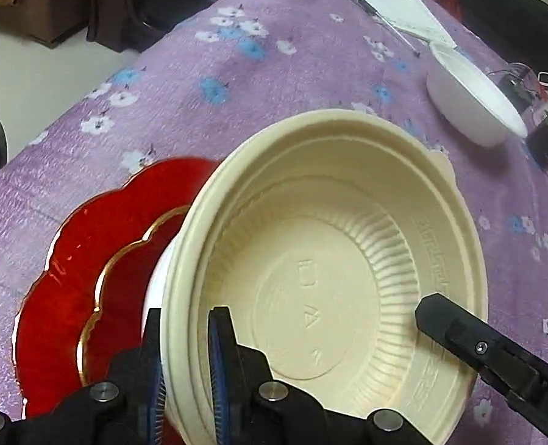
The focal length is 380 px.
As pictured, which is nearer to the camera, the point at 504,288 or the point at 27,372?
the point at 27,372

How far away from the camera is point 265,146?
117 millimetres

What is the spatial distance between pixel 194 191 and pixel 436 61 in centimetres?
30.6

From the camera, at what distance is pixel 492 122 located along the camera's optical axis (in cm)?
31.6

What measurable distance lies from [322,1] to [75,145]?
35.9 cm

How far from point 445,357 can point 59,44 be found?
154.5cm

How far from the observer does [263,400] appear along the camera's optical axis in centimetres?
7.5

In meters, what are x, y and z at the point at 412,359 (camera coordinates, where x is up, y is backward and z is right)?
(-0.062, -0.158, 0.067)

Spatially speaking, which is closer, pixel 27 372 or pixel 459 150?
pixel 27 372

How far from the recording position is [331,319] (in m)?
0.158

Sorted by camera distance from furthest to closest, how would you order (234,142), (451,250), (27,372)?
(234,142) > (451,250) > (27,372)

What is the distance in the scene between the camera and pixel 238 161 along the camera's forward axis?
111 mm

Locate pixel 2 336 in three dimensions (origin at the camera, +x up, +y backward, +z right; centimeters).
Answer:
(-5.5, -13.4, -12.2)

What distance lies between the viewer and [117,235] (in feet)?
0.461

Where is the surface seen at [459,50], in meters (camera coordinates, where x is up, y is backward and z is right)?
(0.270, -0.514, 0.318)

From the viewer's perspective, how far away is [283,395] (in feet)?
0.250

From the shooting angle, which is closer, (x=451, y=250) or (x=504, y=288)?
(x=451, y=250)

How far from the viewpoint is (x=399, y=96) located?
362mm

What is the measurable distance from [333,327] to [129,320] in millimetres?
85

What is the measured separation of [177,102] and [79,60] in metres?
1.239

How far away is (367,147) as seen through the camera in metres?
0.143

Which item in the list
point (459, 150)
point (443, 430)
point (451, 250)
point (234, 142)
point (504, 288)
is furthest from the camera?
point (459, 150)

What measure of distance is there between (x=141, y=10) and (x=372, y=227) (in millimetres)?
1247
